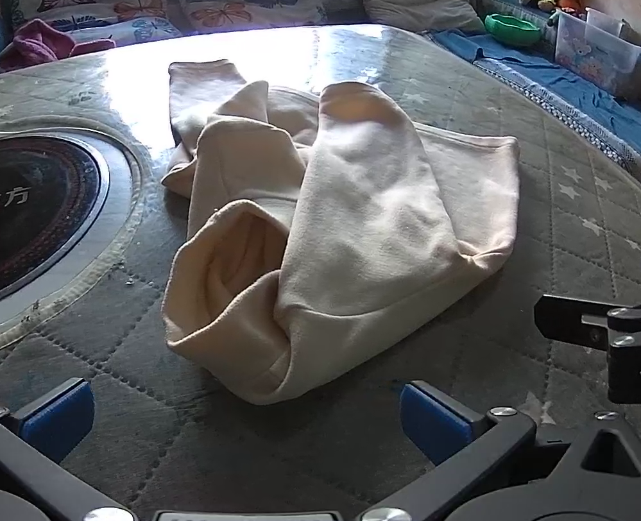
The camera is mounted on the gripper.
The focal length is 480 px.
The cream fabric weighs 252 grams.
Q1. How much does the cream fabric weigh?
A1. 252 grams.

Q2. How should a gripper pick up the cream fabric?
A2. Pinch a raised fold and lift gently.

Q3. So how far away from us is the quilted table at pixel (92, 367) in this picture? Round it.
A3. around 0.21 m

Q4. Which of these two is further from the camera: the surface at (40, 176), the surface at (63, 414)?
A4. the surface at (40, 176)

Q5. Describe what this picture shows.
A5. A crumpled cream piece of fabric lies on a grey quilted surface with stars on it, with black and blue gripper parts in front and colourful bedding and a clear plastic bin behind.

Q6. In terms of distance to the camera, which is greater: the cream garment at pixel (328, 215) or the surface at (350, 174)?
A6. the surface at (350, 174)

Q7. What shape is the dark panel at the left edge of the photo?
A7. It looks round, though part of it is cut off by the edge of the photo.

